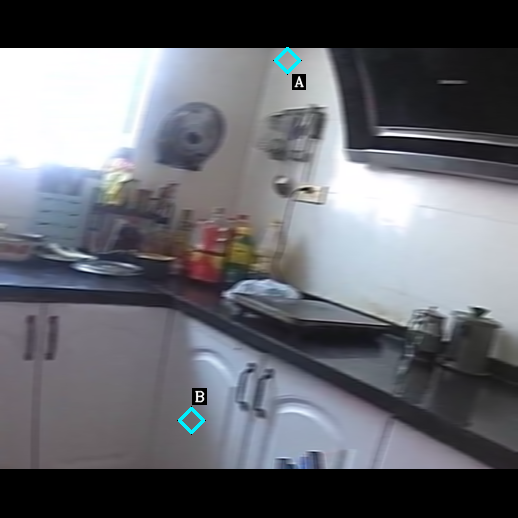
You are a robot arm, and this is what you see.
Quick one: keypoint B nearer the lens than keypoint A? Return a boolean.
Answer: True
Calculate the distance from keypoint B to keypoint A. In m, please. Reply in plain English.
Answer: Keypoint A lies at a distance from keypoint B of about 1.6 meters.
